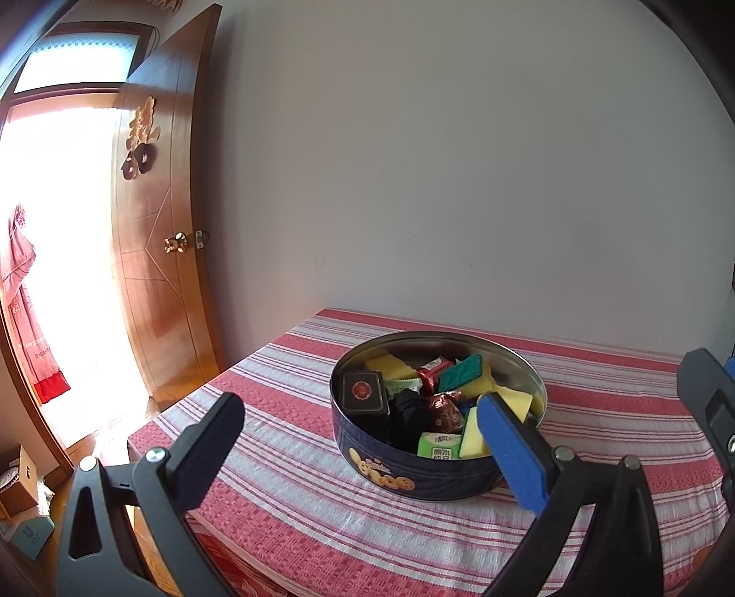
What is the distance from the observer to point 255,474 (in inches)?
9.46

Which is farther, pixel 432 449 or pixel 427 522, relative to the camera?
pixel 432 449

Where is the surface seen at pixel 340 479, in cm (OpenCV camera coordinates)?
(-1.9, 16.3, 24.1)

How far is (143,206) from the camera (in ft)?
2.432

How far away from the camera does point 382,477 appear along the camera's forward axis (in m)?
0.222

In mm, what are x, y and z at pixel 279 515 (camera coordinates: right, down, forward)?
(-72, 181, 196)

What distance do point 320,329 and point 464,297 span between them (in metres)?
0.318

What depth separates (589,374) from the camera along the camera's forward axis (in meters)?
0.365

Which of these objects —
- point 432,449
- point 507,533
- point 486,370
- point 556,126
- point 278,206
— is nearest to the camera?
point 507,533

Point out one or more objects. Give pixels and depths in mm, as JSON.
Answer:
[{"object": "small green carton", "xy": [439, 446], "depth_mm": 243}, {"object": "green-topped sponge", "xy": [462, 372], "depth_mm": 329}, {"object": "red-and-white striped tablecloth", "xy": [294, 505], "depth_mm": 208}, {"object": "dark square box", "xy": [363, 393], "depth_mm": 299}, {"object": "round dark-blue cookie tin", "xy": [414, 478], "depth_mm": 203}, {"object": "open wooden door", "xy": [161, 230], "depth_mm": 730}]

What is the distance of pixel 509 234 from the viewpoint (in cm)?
49.3

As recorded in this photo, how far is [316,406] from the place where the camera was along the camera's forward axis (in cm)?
35.4

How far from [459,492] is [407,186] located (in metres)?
0.551

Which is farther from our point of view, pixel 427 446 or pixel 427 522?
pixel 427 446

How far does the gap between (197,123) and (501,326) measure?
3.224 ft

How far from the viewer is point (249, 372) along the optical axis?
17.01 inches

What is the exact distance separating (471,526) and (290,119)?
2.796 feet

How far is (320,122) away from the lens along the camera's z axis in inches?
22.31
